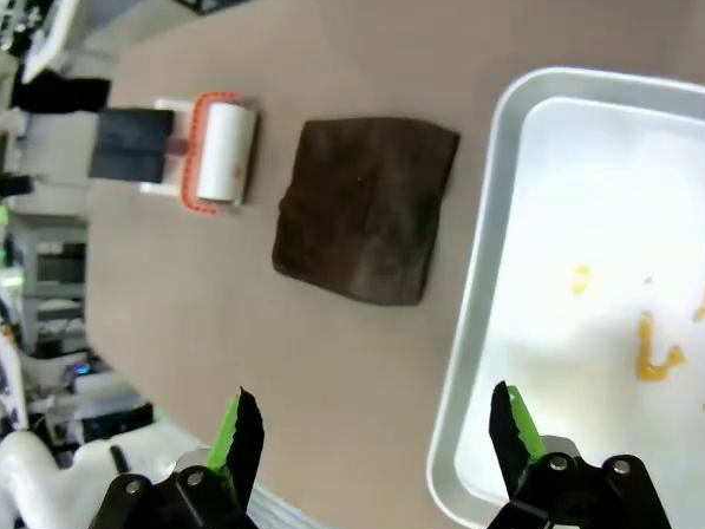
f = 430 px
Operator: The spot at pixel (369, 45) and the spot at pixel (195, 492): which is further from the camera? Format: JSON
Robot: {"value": "spot at pixel (369, 45)"}
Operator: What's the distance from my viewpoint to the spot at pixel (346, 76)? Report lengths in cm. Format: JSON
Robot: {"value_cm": 39.5}
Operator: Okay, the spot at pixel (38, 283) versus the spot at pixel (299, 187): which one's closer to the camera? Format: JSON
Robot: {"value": "spot at pixel (299, 187)"}
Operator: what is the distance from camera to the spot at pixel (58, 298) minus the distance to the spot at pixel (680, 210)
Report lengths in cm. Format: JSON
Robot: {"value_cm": 155.0}
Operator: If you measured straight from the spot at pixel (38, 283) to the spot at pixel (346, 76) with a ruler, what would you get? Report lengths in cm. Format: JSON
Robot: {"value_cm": 197.5}
